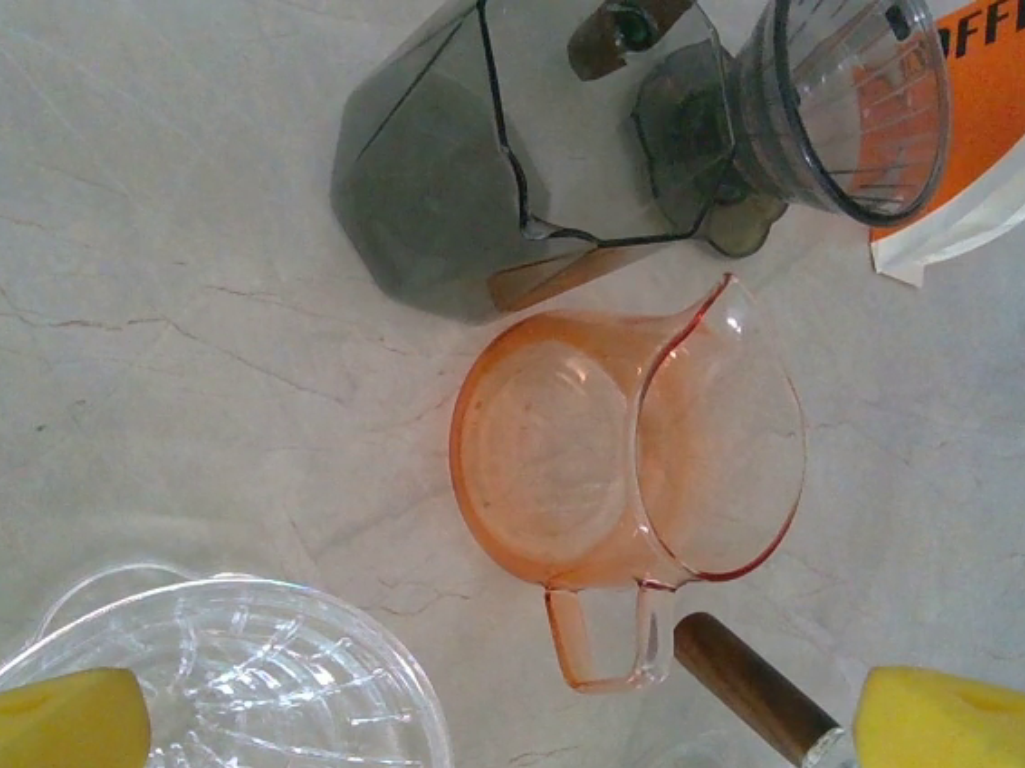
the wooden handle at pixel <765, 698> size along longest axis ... 60 mm.
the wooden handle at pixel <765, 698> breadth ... 21 mm.
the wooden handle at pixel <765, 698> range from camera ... 239 mm.
